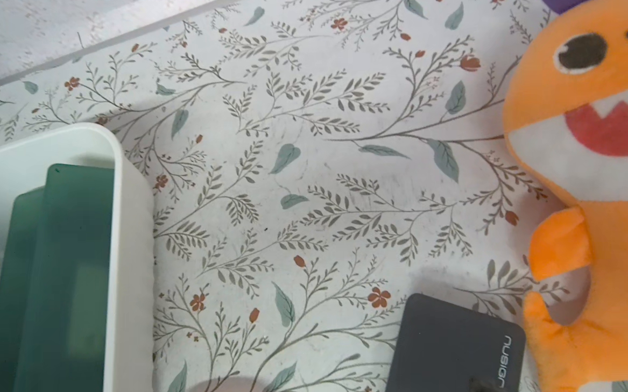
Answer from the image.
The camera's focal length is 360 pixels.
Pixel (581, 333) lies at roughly 20.6 cm from the camera.
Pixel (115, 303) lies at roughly 21.6 cm from the camera.
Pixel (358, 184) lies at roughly 29.5 cm from the camera.
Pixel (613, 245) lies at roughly 20.6 cm from the camera.
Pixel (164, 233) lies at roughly 30.6 cm from the camera.
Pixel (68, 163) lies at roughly 30.6 cm from the camera.
